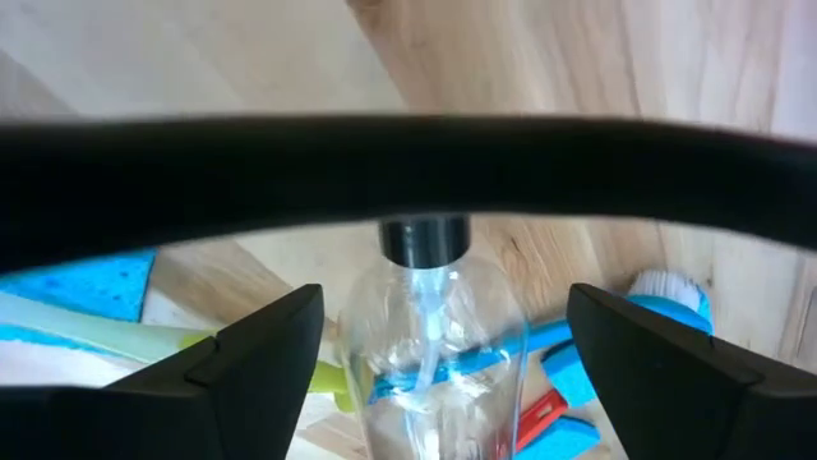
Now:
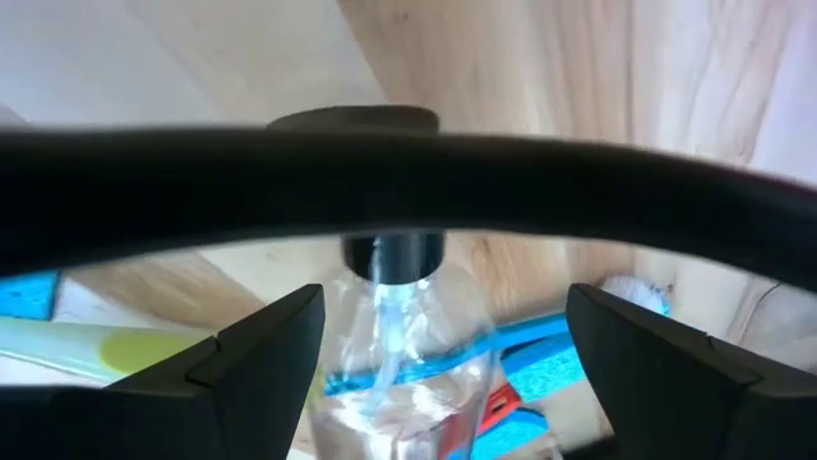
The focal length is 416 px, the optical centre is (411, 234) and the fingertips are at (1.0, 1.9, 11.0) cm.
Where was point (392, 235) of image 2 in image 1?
[421, 221]
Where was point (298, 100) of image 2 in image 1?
[325, 105]
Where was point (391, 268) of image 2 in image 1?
[422, 253]
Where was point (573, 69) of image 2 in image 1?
[575, 71]
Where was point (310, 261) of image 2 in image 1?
[354, 266]
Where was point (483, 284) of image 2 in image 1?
[515, 281]
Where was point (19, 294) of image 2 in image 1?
[119, 298]
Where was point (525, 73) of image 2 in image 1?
[531, 79]
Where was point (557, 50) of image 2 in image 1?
[559, 57]
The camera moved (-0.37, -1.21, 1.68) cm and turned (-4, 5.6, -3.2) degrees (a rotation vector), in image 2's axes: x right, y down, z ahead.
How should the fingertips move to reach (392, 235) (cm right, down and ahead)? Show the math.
Match in image 1: (421, 221)
Lens distortion: small
Without the rotation = (421, 221) rotated by (4, -5.6, 3.2) degrees = (382, 191)
Parallax in y = 191 - 235 = -44 px
Pixels from centre = 191 - 234 = -43 px
Depth = (focal length * move down - pixels from centre * move ahead) / parallax = (416 * (-1.21) - (-43) * 1.68) / (-44) = (-503.36 - (-72.24)) / (-44) = -431.12 / (-44) = 9.8 cm
Right of the camera = (x - centre x) * depth / focal length = (392 - 411) * 9.8 / 416 = -0.4 cm
Down from the camera = (y - centre y) * depth / focal length = (235 - 234) * 9.8 / 416 = 0.0 cm
From the fingertips = (right, down, depth) - fingertips = (-0.4, 0.0, 9.8) - (1.0, 1.9, 11.0) = (-1.4, -1.9, -1.2) cm
Between the fingers? no
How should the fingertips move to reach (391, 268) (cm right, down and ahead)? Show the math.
Match in image 1: (422, 253)
Lens distortion: small
Without the rotation = (422, 253) rotated by (4, -5.6, 3.2) degrees = (381, 223)
Parallax in y = 223 - 268 = -45 px
Pixels from centre = 223 - 234 = -11 px
Depth = (focal length * move down - pixels from centre * move ahead) / parallax = (416 * (-1.21) - (-11) * 1.68) / (-45) = (-503.36 - (-18.48)) / (-45) = -484.88 / (-45) = 10.8 cm
Right of the camera = (x - centre x) * depth / focal length = (391 - 411) * 10.8 / 416 = -0.5 cm
Down from the camera = (y - centre y) * depth / focal length = (268 - 234) * 10.8 / 416 = 0.9 cm
From the fingertips = (right, down, depth) - fingertips = (-0.5, 0.9, 10.8) - (1.0, 1.9, 11.0) = (-1.5, -1.0, -0.2) cm
Between the fingers? maybe
